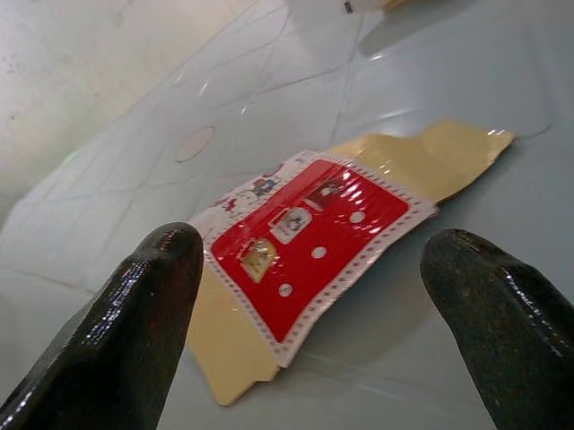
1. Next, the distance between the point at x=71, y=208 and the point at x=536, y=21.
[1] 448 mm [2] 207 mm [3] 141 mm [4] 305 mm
[1] 448 mm
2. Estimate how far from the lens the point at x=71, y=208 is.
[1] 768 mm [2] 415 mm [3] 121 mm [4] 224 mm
[2] 415 mm
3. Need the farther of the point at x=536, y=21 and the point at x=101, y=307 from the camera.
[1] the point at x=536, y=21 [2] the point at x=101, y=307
[1] the point at x=536, y=21
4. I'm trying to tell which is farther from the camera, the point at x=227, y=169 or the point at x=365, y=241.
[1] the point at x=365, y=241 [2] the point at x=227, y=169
[2] the point at x=227, y=169
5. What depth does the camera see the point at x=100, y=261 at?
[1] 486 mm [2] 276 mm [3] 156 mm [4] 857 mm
[2] 276 mm
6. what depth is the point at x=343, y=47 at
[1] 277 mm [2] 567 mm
[1] 277 mm
